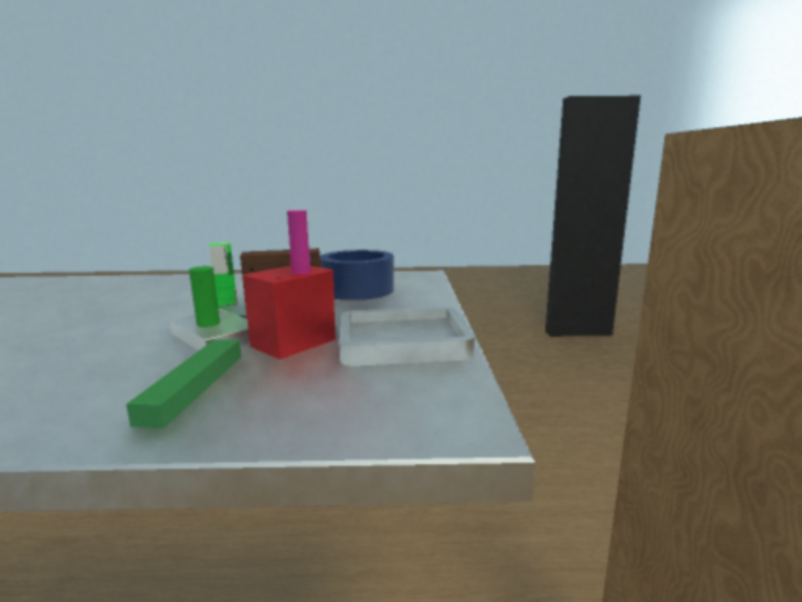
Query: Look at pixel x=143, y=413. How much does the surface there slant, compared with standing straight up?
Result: approximately 2 deg
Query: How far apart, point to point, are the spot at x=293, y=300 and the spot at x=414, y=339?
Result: approximately 11.0 centimetres
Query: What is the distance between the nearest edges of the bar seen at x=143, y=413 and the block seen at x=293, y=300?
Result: approximately 1.8 centimetres
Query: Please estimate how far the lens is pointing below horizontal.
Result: approximately 16 deg
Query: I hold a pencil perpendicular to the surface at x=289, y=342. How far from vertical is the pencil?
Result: approximately 90 deg
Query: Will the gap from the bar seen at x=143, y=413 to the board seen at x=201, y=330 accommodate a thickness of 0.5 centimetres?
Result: yes
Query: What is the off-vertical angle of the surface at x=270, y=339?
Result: approximately 0 deg
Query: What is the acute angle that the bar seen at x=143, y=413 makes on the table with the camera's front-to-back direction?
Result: approximately 6 deg
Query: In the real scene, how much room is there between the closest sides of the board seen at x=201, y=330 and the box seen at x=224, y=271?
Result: approximately 6.4 centimetres
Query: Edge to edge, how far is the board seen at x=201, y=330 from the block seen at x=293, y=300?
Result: approximately 0.8 centimetres
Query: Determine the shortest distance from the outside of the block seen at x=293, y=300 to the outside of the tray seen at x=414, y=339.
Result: approximately 0.5 centimetres
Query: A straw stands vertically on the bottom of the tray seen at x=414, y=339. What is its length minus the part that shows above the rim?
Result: approximately 1.0 centimetres
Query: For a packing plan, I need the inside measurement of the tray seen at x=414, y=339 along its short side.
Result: approximately 8.3 centimetres
